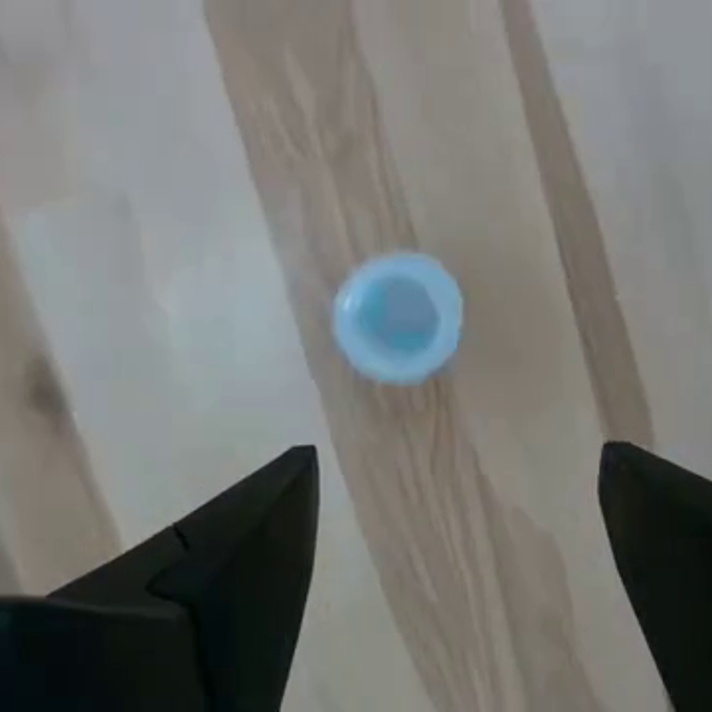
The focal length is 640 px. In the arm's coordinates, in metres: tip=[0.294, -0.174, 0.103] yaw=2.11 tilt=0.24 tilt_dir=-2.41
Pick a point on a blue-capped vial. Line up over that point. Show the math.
Blue-capped vial: pixel (398, 313)
Where the gripper would land: (445, 381)
Offset right in the picture ≈ -0.013 m
Offset up in the picture ≈ 0.025 m
Picture right, in the arm's axes = (cos(yaw), sin(yaw)) = (cos(2.11), sin(2.11)) = (-0.513, 0.858)
Picture up, in the arm's axes = (-sin(yaw), cos(yaw)) = (-0.858, -0.513)
Move = offset right × picture right + offset up × picture up = -0.013 × (-0.513, 0.858) + 0.025 × (-0.858, -0.513) = (-0.015, -0.024) m
Goal = tip + move = (0.294, -0.174) + (-0.015, -0.024) = (0.279, -0.198) m
Distance to move = √((-0.015)² + (-0.024)²) = 0.028 m
Lined up before moving (within 0.02 m)? 0.028 ≥ 0.02, so no
